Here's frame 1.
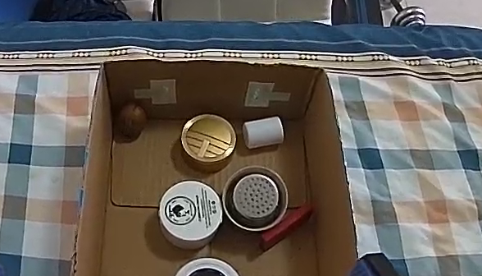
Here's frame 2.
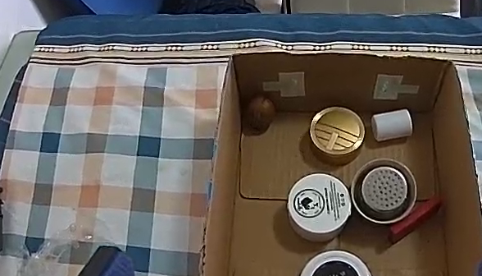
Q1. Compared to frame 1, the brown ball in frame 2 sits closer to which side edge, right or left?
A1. right

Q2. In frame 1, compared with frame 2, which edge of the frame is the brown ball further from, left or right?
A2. right

